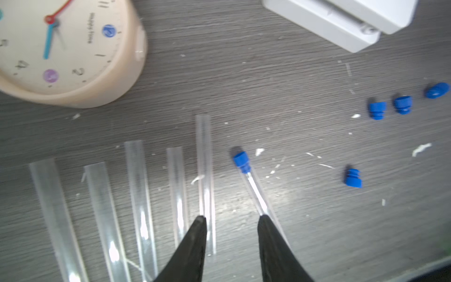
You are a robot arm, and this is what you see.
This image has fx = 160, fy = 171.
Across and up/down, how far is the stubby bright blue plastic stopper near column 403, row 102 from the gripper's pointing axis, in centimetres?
23.2 cm to the right / 3.3 cm up
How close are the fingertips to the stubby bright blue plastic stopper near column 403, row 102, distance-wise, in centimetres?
27.3 cm
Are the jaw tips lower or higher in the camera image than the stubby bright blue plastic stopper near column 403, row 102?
Lower
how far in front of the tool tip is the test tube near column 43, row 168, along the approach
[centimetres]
6.0 cm
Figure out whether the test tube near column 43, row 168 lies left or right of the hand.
Left
